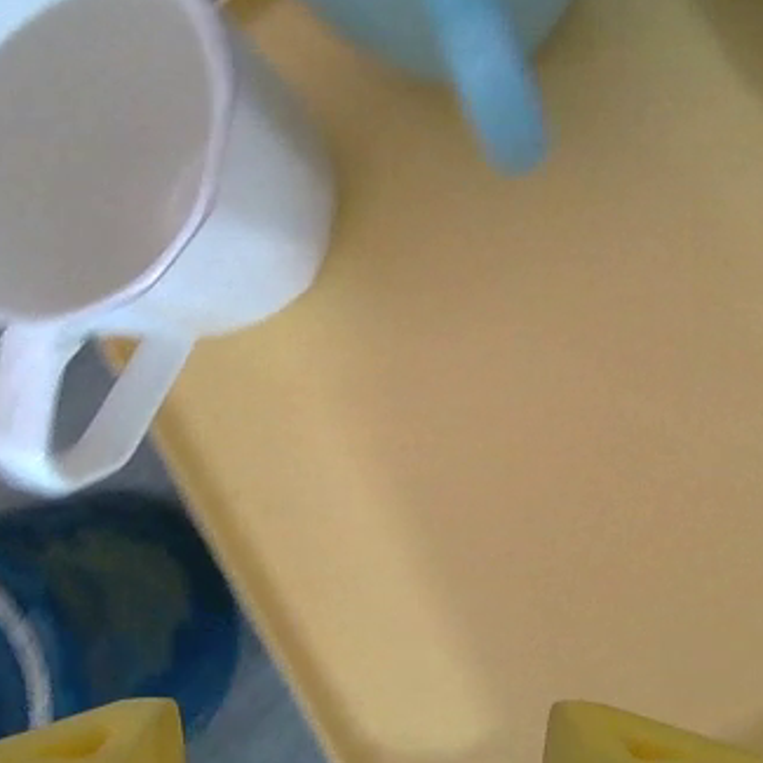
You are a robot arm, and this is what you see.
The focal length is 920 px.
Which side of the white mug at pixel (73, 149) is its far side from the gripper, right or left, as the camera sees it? Left
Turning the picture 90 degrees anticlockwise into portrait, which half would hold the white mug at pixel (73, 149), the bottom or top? Bottom
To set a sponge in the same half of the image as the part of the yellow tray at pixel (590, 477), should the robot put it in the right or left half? Right
